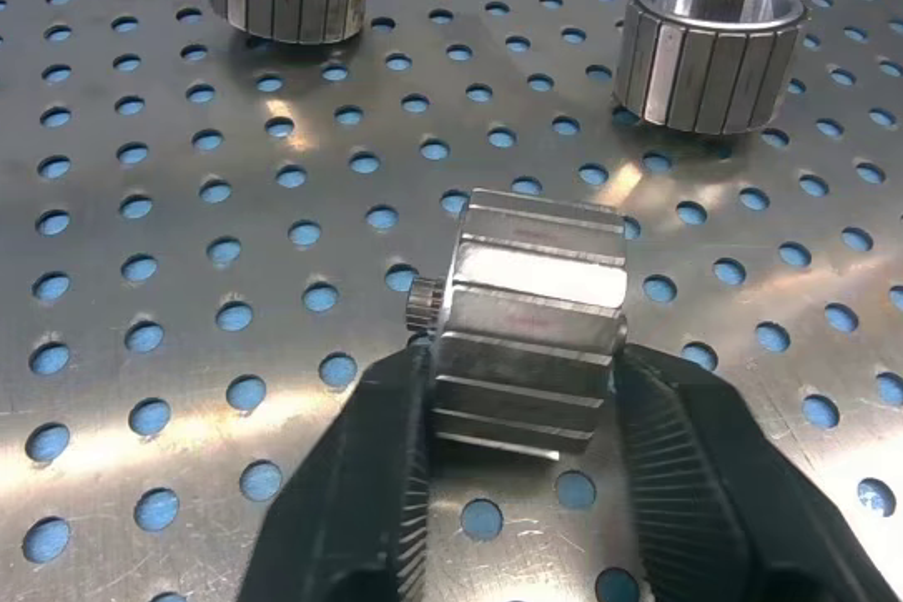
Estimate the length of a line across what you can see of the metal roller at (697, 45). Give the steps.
Actual span ≈ 4.0 cm
Opposite edges: (624, 26), (787, 69)
Span in pixels = √((787 − 624)² + (69 − 26)²) = 169 px
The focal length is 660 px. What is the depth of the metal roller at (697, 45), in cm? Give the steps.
Distance = focal length × actual span / span in pixels = 660 × 4.0 / 169 = 15.6 cm
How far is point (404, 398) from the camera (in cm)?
8.2
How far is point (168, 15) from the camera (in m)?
0.190
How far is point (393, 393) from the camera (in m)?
0.083
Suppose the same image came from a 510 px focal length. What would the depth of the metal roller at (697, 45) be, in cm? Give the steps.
Distance = focal length × actual span / span in pixels = 510 × 4.0 / 169 = 12.1 cm
